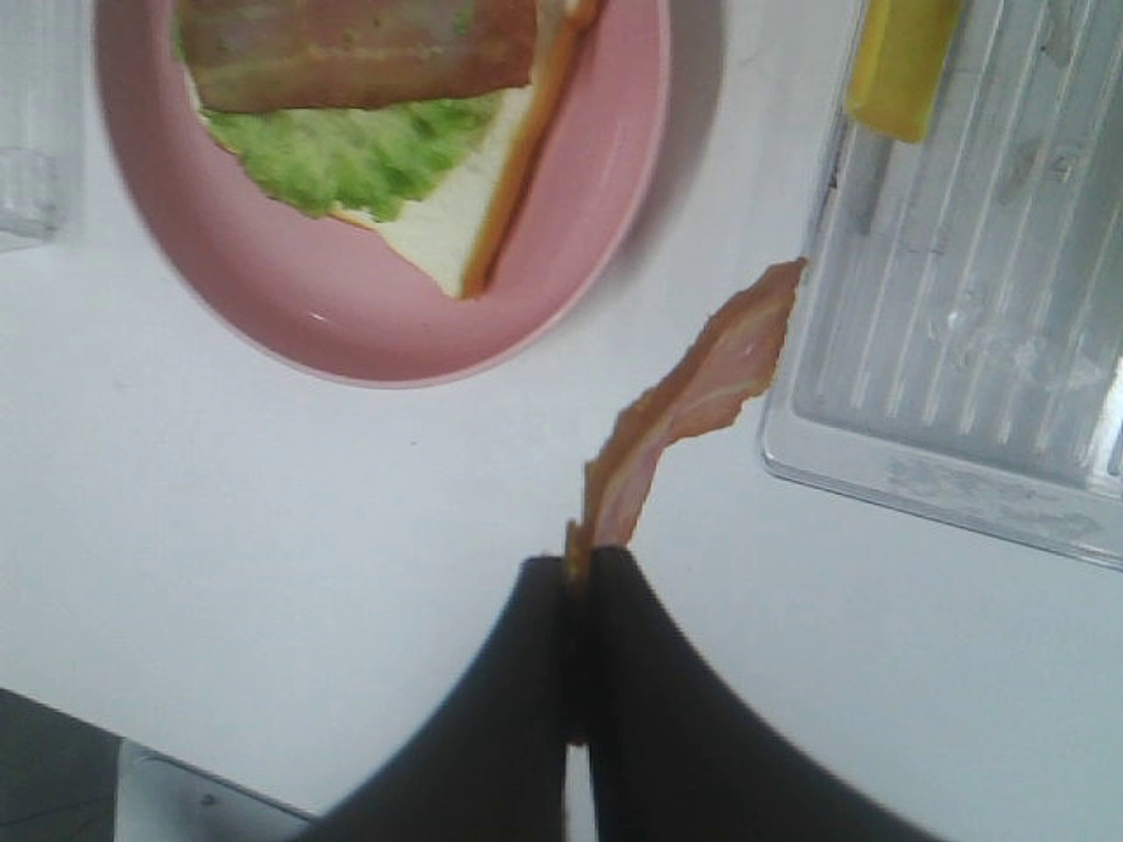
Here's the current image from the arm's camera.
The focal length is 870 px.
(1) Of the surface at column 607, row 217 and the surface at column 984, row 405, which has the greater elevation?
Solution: The surface at column 607, row 217
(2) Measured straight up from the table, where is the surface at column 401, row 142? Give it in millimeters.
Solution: About 29 mm
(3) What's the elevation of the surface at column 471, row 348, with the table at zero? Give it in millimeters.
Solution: About 21 mm
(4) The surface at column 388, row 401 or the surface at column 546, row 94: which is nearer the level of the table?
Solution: The surface at column 388, row 401
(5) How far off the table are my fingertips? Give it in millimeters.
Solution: About 190 mm
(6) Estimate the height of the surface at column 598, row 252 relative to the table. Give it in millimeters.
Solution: About 30 mm
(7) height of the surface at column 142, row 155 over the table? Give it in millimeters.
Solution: About 28 mm
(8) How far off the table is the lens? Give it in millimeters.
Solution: About 297 mm
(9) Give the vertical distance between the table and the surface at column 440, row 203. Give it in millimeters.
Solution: About 26 mm
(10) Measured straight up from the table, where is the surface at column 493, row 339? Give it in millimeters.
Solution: About 22 mm
